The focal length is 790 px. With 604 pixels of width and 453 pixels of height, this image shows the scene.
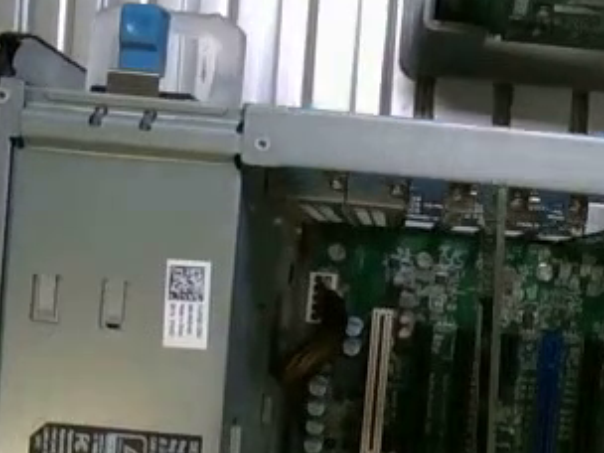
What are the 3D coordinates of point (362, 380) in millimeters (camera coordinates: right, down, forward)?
(29, 74, 371)

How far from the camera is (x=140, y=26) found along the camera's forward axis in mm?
245

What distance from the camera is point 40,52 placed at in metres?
0.26

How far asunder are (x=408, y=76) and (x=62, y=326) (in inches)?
8.95

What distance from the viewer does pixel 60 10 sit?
16.44 inches

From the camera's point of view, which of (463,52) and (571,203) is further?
(463,52)

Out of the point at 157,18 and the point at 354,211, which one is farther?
the point at 354,211

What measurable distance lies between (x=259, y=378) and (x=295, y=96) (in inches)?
6.42

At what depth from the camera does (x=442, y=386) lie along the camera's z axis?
0.37 metres

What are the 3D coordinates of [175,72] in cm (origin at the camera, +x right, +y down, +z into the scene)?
(-3.9, -4.8, 26.0)

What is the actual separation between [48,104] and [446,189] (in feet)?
0.40

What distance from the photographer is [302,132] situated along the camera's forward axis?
0.755 ft

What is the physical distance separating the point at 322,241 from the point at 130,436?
0.549 feet

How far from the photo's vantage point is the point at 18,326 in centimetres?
23.8

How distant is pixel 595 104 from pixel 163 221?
249 millimetres

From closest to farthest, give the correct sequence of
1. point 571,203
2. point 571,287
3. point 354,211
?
point 571,203
point 354,211
point 571,287

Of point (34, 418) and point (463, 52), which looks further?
point (463, 52)

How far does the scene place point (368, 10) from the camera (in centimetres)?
40.2

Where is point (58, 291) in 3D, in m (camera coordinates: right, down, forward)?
(-0.070, 0.019, 0.238)

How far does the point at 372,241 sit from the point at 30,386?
18.4 centimetres

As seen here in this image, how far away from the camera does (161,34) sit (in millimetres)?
246

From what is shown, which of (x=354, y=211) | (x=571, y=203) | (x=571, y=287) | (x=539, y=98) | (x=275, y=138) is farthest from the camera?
(x=539, y=98)

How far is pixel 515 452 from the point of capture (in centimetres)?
36.0
